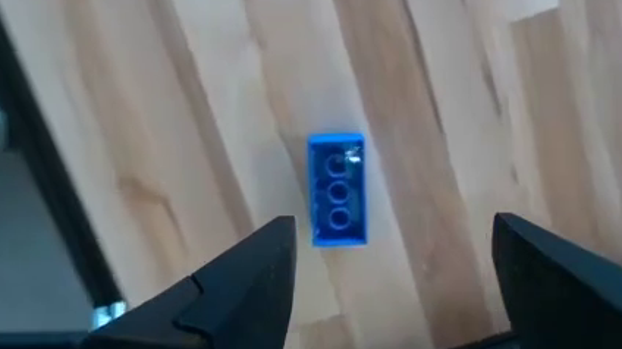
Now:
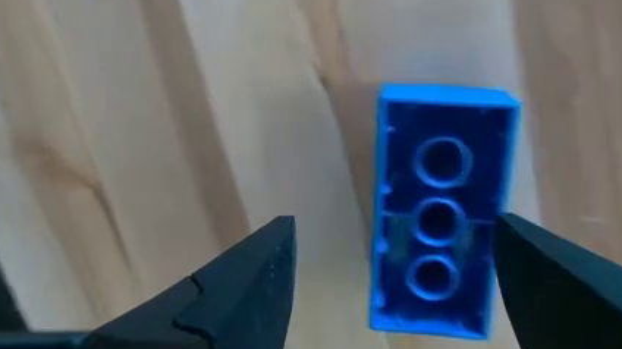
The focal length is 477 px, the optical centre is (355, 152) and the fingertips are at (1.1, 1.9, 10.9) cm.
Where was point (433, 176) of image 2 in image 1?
[334, 172]
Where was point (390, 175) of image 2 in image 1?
[316, 174]
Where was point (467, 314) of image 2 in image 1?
[358, 234]
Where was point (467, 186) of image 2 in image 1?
[349, 175]
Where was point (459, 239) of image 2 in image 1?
[350, 199]
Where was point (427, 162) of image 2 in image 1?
[330, 166]
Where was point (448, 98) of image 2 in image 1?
[336, 138]
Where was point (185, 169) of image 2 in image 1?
[214, 187]
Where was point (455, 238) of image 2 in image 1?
[347, 198]
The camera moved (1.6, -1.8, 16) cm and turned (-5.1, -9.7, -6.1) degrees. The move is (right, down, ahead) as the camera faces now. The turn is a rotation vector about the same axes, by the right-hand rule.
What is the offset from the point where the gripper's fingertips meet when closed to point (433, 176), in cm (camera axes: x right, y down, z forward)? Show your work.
Same point in image 1: (334, 172)
Lens distortion: small
Corrected for the turn = (334, 172) rotated by (5.1, 9.7, 6.1) degrees = (415, 131)
Parallax in y = 131 - 176 = -45 px
Pixels from centre = 131 - 152 = -21 px
Depth = (focal length * move down - pixels from centre * move ahead) / parallax = (477 * (-1.8) - (-21) * 16) / (-45) = (-858.6 - (-336)) / (-45) = -522.6 / (-45) = 11.6 cm
Right of the camera = (x - centre x) * depth / focal length = (433 - 355) * 11.6 / 477 = 1.9 cm
Down from the camera = (y - centre y) * depth / focal length = (176 - 152) * 11.6 / 477 = 0.6 cm
From the fingertips = (right, down, depth) - fingertips = (1.9, 0.6, 11.6) - (1.1, 1.9, 10.9) = (0.8, -1.3, 0.7) cm
Is that point where the fingertips would close? maybe
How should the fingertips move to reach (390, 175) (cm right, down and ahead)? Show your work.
Same point in image 1: (316, 174)
Lens distortion: small
Corrected for the turn = (316, 174) rotated by (5.1, 9.7, 6.1) degrees = (397, 132)
Parallax in y = 132 - 175 = -43 px
Pixels from centre = 132 - 152 = -20 px
Depth = (focal length * move down - pixels from centre * move ahead) / parallax = (477 * (-1.8) - (-20) * 16) / (-43) = (-858.6 - (-320)) / (-43) = -538.6 / (-43) = 12.5 cm
Right of the camera = (x - centre x) * depth / focal length = (390 - 355) * 12.5 / 477 = 0.9 cm
Down from the camera = (y - centre y) * depth / focal length = (175 - 152) * 12.5 / 477 = 0.6 cm
From the fingertips = (right, down, depth) - fingertips = (0.9, 0.6, 12.5) - (1.1, 1.9, 10.9) = (-0.2, -1.3, 1.6) cm
Is that point where the fingertips would close? no
